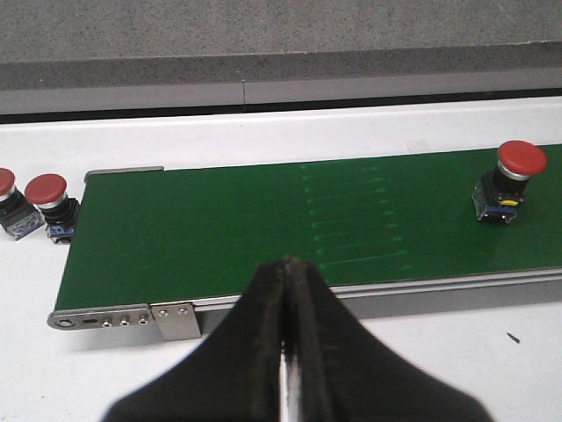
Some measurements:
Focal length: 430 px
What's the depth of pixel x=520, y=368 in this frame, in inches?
Looks like 15 in.

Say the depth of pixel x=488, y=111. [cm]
The camera is 61 cm from pixel x=488, y=111.

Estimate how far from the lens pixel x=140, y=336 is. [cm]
It's about 40 cm away.

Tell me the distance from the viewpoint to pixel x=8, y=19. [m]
Pixel x=8, y=19 sits about 0.57 m away.

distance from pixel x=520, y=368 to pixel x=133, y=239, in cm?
Approximately 36 cm.

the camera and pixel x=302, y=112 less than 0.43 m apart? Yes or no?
no

